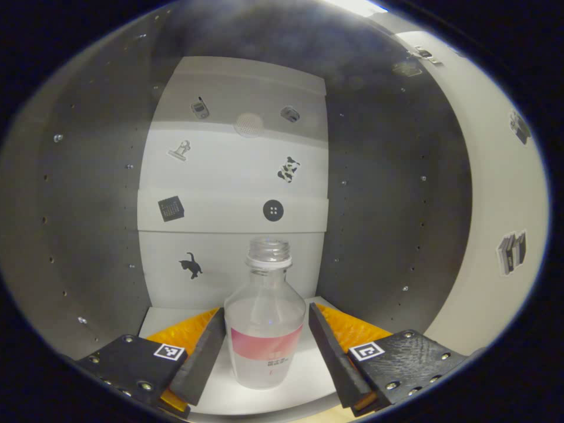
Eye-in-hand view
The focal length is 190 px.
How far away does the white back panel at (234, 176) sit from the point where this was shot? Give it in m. 0.307
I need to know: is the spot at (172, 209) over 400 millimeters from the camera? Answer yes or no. no
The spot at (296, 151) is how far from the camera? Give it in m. 0.353
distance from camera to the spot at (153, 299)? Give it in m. 0.255
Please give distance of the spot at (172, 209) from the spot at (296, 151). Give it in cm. 25.9
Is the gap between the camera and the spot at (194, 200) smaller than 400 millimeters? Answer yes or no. yes
